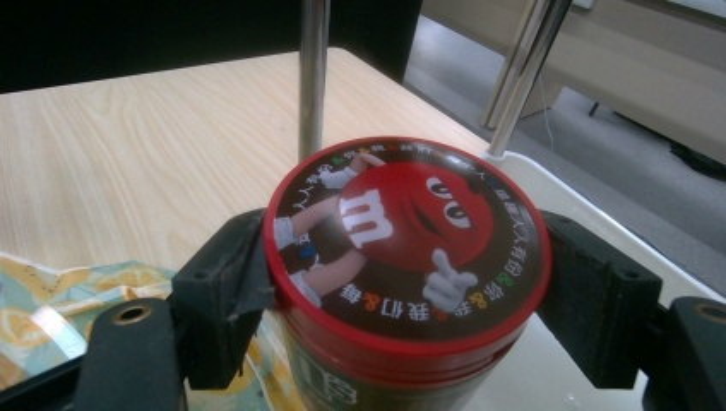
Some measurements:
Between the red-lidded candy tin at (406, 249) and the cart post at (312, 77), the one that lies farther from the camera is the cart post.
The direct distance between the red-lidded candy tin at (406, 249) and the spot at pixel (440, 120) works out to forty-one centimetres.
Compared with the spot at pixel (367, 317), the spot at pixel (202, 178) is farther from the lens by twenty-seven centimetres.
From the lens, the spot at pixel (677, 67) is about one hundred centimetres away.
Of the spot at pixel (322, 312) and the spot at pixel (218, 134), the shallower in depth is the spot at pixel (322, 312).
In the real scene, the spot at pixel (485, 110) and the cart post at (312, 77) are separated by one hundred sixty centimetres, point to point.
